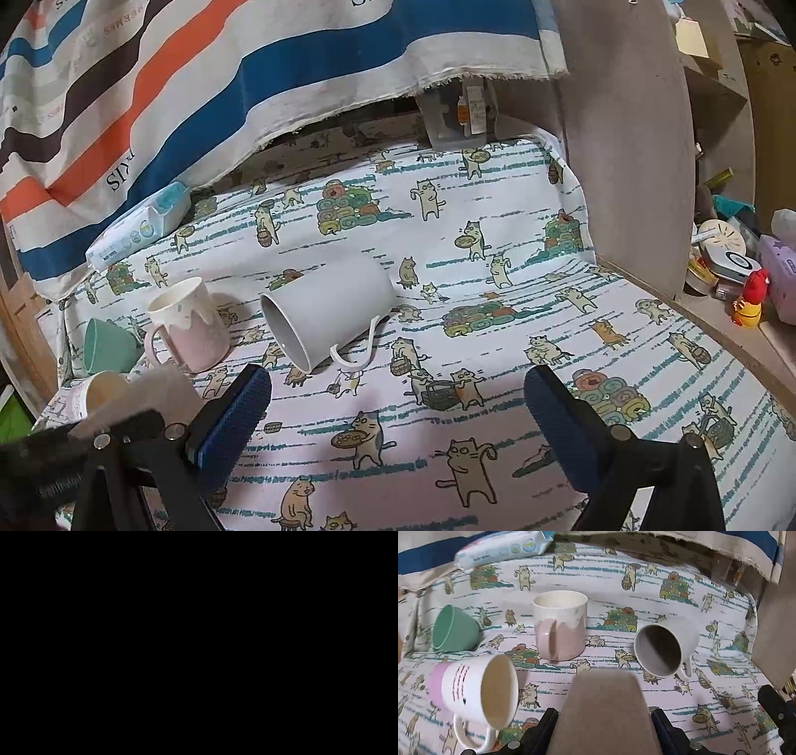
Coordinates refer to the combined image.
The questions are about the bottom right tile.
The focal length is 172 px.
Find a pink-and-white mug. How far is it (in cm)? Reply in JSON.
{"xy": [559, 628], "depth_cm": 22.0}
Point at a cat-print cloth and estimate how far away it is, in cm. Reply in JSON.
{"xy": [702, 720], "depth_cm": 20.0}
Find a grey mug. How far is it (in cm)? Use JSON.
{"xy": [665, 647], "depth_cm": 30.5}
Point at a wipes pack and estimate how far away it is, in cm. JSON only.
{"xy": [503, 547], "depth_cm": 21.5}
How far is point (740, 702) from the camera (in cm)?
23.2
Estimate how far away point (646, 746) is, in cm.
7.6
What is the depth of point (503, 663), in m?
0.165
